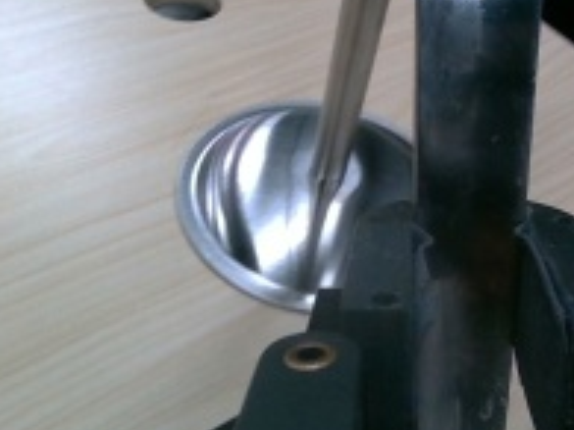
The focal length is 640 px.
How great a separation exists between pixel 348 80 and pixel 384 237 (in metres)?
0.194

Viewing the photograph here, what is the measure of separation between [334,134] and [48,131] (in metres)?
0.150

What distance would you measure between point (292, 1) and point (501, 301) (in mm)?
407

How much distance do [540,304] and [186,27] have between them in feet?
1.250

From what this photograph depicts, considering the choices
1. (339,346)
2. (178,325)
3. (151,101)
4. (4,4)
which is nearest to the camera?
(339,346)

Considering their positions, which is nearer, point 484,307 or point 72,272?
point 484,307

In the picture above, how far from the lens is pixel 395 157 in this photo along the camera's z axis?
1.182ft

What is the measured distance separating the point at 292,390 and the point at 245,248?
0.246m

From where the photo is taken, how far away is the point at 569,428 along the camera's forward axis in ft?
0.235

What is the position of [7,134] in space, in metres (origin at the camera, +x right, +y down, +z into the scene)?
(-0.137, -0.040, 0.349)

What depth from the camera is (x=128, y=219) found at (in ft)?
1.058

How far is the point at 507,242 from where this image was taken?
0.091m

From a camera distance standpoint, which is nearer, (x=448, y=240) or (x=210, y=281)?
(x=448, y=240)

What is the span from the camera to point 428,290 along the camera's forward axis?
3.71 inches

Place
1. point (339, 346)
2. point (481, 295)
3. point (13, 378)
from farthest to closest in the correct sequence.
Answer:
point (13, 378)
point (481, 295)
point (339, 346)

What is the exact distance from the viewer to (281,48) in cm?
42.6

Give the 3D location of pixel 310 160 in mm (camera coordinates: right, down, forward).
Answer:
(14, -29, 349)

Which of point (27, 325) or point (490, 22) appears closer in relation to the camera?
point (490, 22)

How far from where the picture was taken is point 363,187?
34.3cm

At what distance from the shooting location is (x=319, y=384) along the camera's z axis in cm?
6.7

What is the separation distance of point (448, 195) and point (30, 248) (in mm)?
254

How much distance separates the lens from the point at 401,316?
76mm

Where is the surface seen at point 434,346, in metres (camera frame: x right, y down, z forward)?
(0.023, 0.020, 0.096)
